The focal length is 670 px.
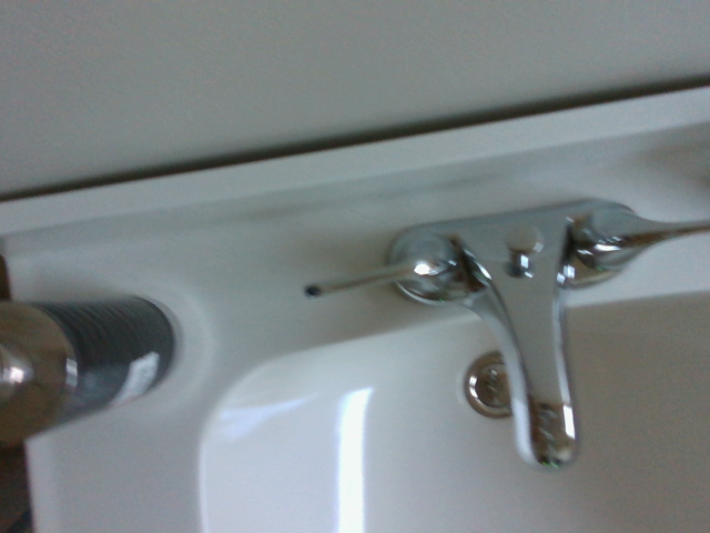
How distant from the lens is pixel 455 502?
40.8cm

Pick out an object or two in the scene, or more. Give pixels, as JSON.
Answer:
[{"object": "chrome faucet", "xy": [520, 322]}, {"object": "sanitizer", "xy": [94, 353]}]

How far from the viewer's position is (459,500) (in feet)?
1.338

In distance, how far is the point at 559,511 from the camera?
40.5 centimetres

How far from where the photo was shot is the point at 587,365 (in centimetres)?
40.6
